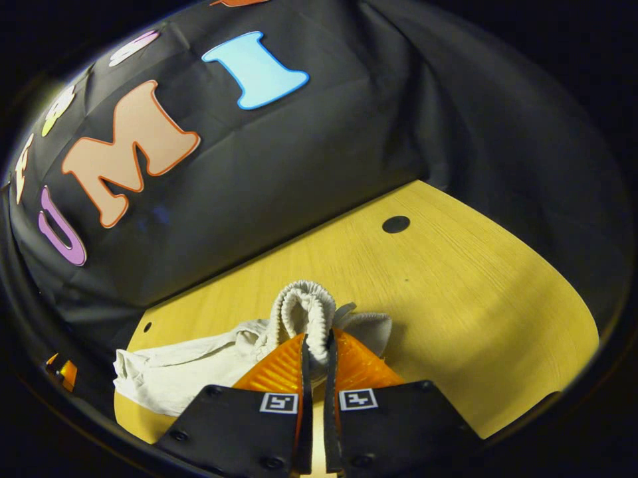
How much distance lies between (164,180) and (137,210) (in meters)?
0.123

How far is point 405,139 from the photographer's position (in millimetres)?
433

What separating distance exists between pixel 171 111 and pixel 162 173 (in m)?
0.172

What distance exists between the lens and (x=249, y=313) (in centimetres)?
35.4

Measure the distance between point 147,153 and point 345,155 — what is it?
1.538 feet

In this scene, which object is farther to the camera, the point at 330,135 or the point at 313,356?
the point at 330,135

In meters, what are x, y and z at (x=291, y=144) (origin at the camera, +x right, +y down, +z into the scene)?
(-0.057, -0.227, 0.407)

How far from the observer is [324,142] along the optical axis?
0.412 m

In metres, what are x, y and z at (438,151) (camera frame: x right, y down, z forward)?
(0.316, -0.262, 0.454)

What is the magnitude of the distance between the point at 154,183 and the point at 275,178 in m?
0.305

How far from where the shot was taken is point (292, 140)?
0.402 metres

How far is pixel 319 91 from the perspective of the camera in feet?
1.141

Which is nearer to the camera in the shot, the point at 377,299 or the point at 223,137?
the point at 377,299

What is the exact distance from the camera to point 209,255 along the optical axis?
524 mm

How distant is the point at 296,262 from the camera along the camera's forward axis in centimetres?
43.6

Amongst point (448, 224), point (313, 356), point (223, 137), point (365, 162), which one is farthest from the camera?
point (365, 162)

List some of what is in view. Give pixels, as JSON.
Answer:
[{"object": "gathered elastic waist", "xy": [304, 309]}]

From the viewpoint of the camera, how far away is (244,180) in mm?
435
